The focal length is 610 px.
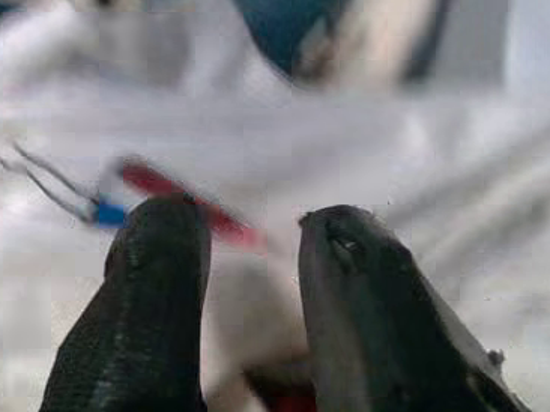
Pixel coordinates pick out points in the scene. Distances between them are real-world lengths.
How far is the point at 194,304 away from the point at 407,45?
5.72 inches

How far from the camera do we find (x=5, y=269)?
0.494 feet

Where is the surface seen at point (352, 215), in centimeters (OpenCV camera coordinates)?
(1.1, 0.1, 8.9)

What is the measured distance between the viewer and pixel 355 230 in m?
0.084

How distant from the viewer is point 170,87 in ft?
0.479

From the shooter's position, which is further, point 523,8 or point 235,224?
point 523,8

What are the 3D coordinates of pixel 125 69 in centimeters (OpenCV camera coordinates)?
(-3.7, -3.3, 14.6)

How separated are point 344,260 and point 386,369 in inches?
0.68

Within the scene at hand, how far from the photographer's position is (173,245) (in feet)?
0.266

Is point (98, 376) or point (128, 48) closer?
point (98, 376)

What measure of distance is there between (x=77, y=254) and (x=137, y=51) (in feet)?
0.170

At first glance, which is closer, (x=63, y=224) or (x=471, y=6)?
(x=63, y=224)

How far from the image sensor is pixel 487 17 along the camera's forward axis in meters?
0.196

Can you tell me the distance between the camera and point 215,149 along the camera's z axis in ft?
0.454

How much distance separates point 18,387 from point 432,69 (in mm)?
159

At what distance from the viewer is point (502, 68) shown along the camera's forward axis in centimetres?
18.9

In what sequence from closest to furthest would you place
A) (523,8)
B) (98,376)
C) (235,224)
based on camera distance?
(98,376) < (235,224) < (523,8)

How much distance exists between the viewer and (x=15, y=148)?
0.147m

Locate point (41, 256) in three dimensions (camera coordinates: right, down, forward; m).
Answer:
(-0.058, 0.013, 0.146)

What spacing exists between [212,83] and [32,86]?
4.5 cm

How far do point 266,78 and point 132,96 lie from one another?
34mm

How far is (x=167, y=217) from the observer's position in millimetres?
87

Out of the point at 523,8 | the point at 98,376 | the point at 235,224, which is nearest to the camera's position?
the point at 98,376
